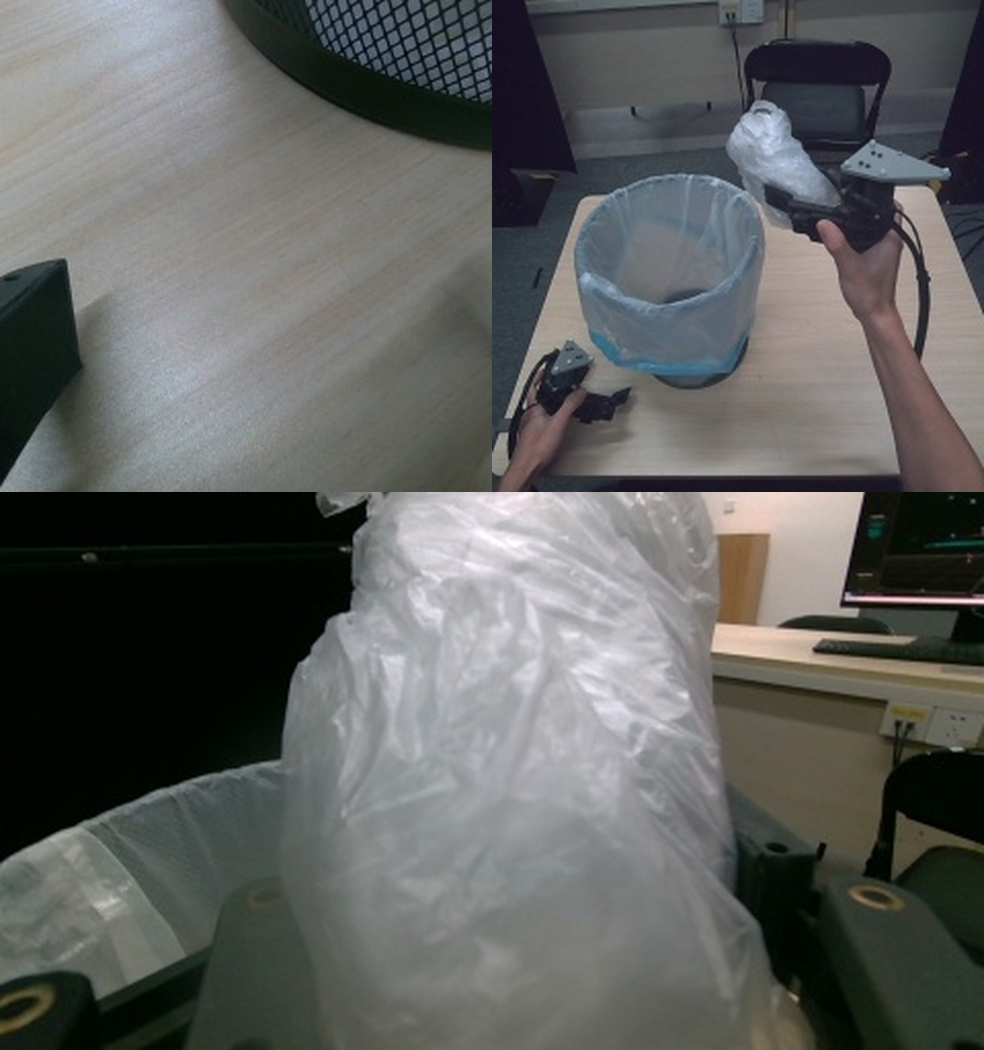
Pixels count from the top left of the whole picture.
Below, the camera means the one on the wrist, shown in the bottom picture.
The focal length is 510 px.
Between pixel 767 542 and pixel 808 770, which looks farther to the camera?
pixel 767 542

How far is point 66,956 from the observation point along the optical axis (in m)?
0.23

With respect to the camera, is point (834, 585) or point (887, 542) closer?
point (887, 542)

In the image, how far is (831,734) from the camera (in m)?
1.37

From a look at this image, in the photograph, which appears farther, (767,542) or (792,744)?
(767,542)

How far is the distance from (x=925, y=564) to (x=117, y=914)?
1.75 metres

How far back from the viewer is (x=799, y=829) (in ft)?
5.00

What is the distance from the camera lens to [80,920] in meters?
0.24

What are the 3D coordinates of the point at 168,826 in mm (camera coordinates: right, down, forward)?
(-186, 32, 289)

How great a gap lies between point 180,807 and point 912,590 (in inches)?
66.97

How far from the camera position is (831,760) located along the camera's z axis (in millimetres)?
1393

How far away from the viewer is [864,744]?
132.3 cm

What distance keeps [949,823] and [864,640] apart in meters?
0.96

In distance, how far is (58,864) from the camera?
0.773ft

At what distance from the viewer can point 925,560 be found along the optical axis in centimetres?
127.0

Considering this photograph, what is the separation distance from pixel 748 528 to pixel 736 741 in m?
2.41

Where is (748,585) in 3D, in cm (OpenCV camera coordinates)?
(166.2, -118.9, 323.9)
